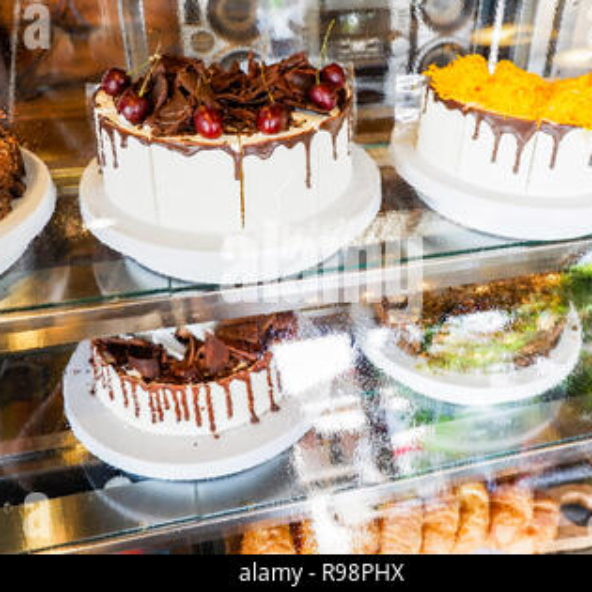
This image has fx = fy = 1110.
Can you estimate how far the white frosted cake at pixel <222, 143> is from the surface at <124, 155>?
112 mm
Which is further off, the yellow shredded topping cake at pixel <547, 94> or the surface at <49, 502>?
the surface at <49, 502>
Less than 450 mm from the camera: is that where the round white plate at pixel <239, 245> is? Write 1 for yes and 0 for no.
0
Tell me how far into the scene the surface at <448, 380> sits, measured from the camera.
1503 mm
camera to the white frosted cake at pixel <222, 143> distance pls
1089 mm
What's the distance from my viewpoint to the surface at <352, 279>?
1155 mm
